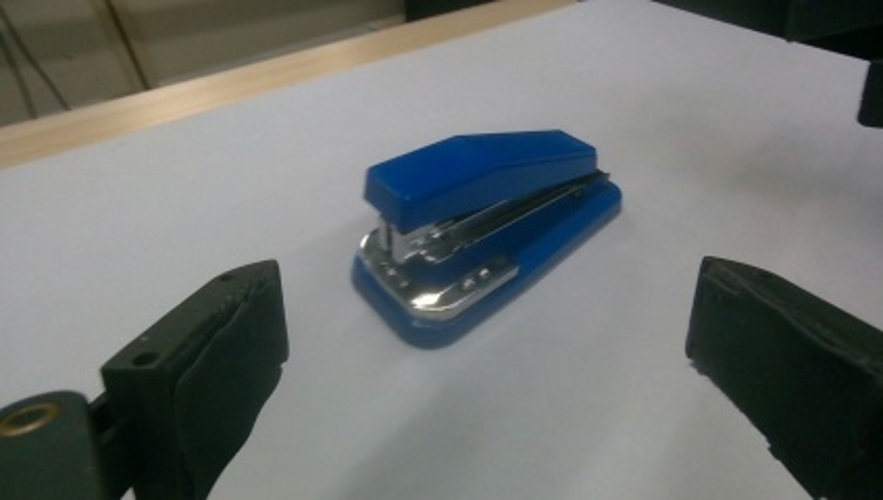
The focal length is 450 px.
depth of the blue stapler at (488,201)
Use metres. 0.165 m.
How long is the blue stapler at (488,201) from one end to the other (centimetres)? 11.6 cm.
